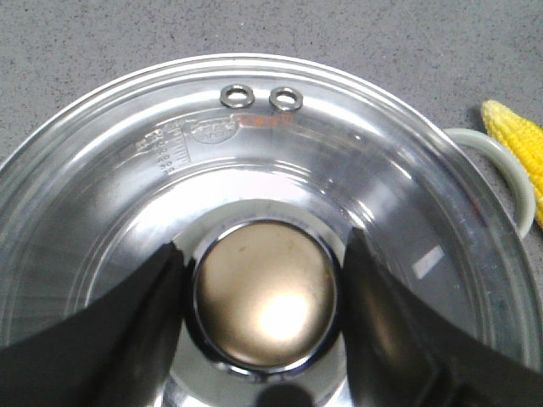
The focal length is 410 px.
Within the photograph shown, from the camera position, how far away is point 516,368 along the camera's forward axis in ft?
0.226

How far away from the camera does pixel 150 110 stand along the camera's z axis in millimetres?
202

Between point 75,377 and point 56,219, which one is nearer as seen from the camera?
point 75,377

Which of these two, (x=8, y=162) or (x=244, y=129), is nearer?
(x=8, y=162)

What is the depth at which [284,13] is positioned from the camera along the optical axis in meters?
0.406

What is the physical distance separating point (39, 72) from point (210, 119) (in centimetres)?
23.1

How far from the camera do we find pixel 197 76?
0.666 ft

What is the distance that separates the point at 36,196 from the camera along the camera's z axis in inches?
7.26

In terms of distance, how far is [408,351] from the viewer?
0.079 meters

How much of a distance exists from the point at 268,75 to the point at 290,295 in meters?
0.132

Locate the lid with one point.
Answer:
[255,162]

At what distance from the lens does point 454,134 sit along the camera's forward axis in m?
0.224

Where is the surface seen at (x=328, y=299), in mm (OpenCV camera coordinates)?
(15, 30, 107)

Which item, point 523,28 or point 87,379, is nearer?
point 87,379

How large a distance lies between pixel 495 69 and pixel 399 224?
10.57 inches

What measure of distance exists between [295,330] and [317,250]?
2.1cm

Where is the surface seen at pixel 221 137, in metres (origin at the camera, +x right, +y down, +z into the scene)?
(-0.027, -0.025, 0.219)

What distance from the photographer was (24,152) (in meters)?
0.181

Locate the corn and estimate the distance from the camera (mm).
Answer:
(519, 144), 332 mm

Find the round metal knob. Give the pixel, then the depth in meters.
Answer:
[265, 281], 0.108 meters
